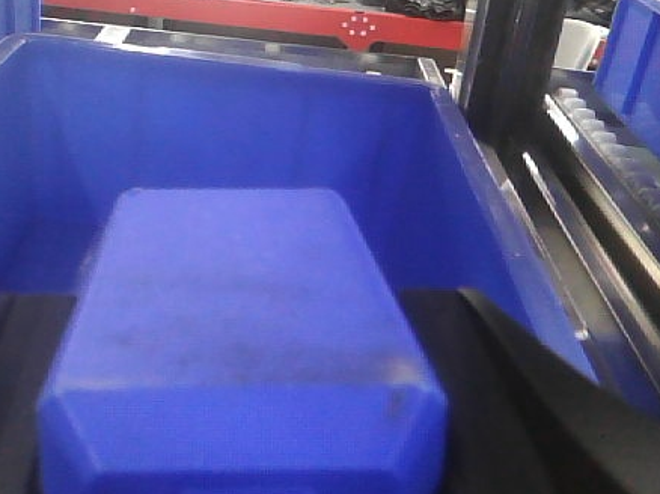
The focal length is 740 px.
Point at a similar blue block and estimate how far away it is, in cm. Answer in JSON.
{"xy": [237, 256], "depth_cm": 9.9}
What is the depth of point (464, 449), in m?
0.08
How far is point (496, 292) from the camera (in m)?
0.39
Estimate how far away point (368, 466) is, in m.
0.07
